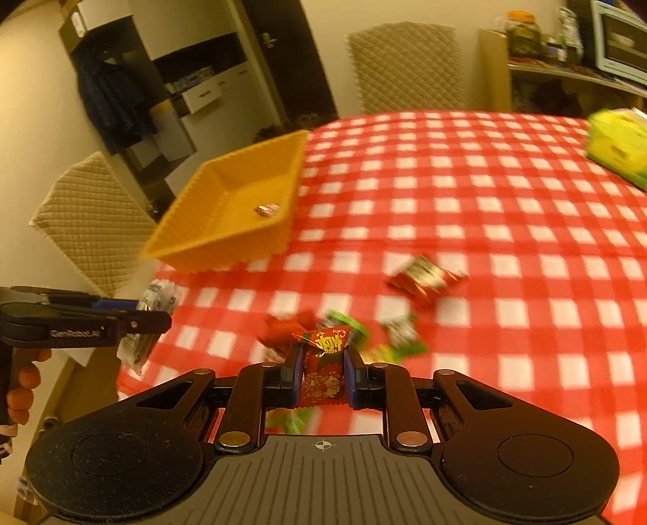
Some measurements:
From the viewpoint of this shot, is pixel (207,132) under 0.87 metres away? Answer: No
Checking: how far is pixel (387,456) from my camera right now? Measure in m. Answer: 0.05 metres
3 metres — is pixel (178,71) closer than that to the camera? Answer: Yes
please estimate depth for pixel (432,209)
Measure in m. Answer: 0.35 metres
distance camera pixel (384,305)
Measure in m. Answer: 0.28 metres
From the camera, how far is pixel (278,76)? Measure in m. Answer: 2.72 metres
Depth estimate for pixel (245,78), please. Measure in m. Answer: 2.46 metres
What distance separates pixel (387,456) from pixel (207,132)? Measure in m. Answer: 2.60 metres
